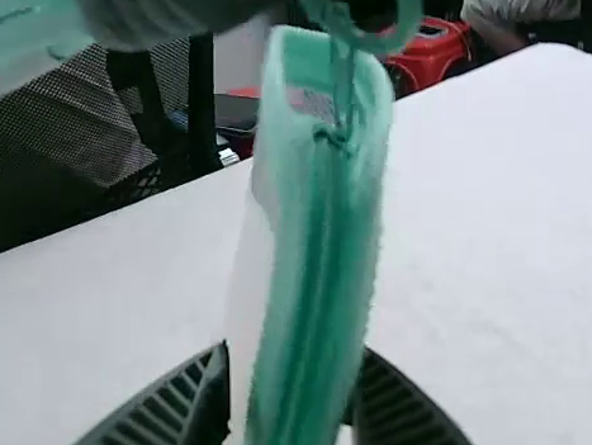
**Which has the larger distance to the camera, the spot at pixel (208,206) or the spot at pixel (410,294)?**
the spot at pixel (208,206)

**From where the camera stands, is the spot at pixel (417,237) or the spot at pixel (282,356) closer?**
the spot at pixel (282,356)

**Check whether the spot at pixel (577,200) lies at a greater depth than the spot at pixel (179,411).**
yes

